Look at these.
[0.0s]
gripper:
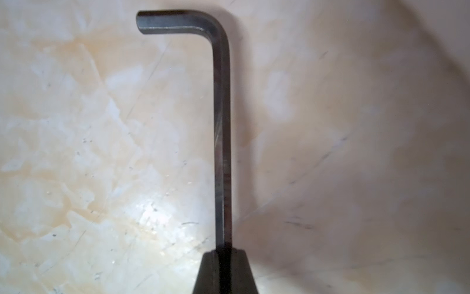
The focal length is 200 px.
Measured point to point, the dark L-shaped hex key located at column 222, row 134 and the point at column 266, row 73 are 1.5 inches apart.
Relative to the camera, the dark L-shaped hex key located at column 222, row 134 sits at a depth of 3.7 inches.
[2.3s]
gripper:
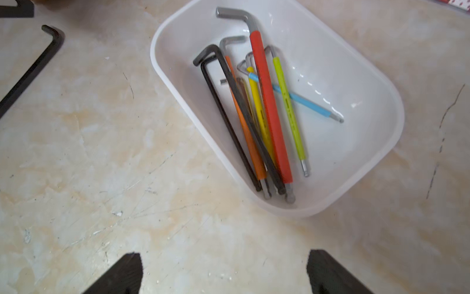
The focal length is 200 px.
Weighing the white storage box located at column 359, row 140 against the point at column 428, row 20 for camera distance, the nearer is the white storage box located at column 359, row 140.
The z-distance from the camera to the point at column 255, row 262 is 8.3 inches.
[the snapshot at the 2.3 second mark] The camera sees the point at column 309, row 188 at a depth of 9.2 inches.
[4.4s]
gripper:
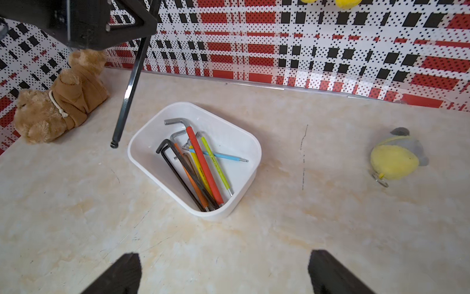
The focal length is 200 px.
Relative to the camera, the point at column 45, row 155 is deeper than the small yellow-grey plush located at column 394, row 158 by 5.9 inches.
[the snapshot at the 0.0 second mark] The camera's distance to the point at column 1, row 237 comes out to 4.6 inches.
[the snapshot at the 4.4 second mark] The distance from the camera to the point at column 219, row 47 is 21.4 inches.
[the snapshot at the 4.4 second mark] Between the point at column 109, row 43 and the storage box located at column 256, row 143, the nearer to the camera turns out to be the point at column 109, row 43.
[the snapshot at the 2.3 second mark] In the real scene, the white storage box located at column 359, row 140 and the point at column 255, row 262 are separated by 6.8 inches, point to point.
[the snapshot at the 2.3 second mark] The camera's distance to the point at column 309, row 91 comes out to 10.9 inches.
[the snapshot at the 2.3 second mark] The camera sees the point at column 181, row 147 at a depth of 10.0 inches.
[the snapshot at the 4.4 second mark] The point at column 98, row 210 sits 14.9 inches from the camera.
